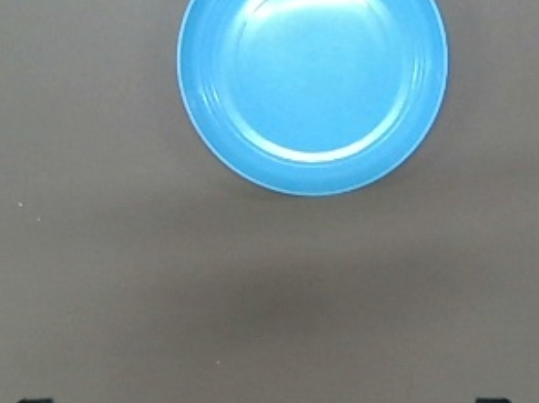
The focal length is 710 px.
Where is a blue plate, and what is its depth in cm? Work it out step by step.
Position in the image: (313, 50)
Edges: (178, 60), (446, 60)
Apparent size = 446 - 178 = 268 px
Real size ~ 19.6 cm
Depth = focal length * real size / apparent size = 710 * 19.6 / 268 = 51.9 cm
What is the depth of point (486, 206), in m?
0.561
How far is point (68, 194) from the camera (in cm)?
55.4
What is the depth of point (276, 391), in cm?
58.3
